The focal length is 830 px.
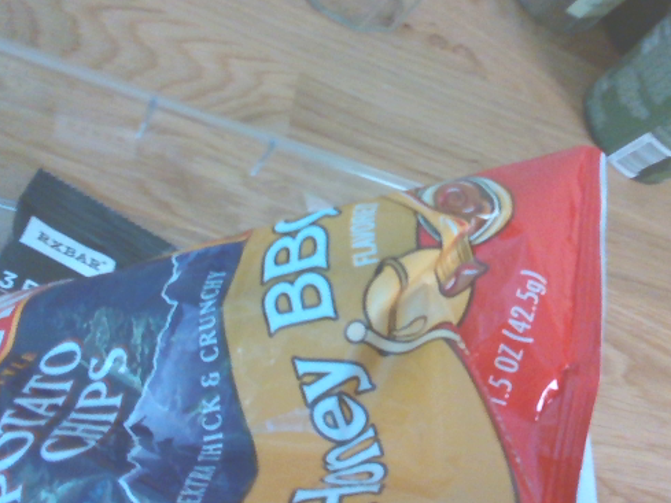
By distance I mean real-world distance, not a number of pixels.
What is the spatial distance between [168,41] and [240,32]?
38 millimetres

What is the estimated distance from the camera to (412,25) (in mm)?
445

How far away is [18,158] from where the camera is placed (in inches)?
12.39

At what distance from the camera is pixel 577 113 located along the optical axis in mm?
485

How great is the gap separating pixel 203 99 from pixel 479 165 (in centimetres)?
15.0

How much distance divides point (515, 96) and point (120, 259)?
25.9cm

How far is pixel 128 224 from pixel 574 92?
0.969 ft

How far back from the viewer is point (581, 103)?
1.607 feet

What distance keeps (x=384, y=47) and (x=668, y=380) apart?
22.7cm

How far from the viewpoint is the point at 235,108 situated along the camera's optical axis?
37.1 centimetres

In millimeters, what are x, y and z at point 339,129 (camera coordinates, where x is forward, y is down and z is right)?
(395, -58, 2)

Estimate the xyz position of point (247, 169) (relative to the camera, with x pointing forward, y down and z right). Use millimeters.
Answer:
(361, -36, -38)

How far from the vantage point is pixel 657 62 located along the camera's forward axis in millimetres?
434

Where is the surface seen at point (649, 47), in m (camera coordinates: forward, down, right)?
(0.441, -0.109, 0.167)

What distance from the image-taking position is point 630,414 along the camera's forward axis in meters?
0.41

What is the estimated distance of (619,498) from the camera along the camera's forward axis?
38.9 cm

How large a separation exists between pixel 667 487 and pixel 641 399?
4.2 centimetres

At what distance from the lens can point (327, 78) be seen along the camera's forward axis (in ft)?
1.32

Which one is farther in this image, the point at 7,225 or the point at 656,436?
the point at 656,436

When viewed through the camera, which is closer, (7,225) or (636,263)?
(7,225)
